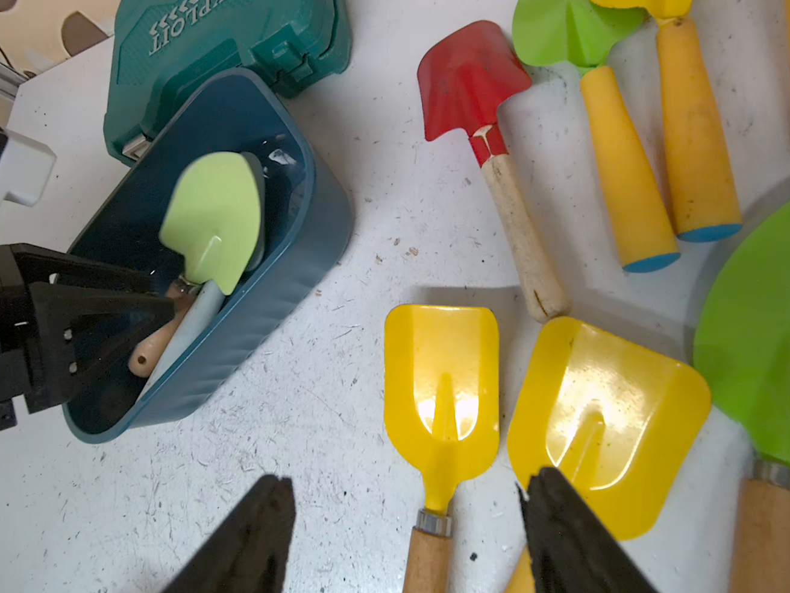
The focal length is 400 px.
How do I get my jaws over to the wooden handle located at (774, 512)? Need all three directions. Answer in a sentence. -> Getting the fingertips onto the wooden handle located at (774, 512) requires moving 14.2 cm to the right, 5.9 cm down and 3.7 cm forward.
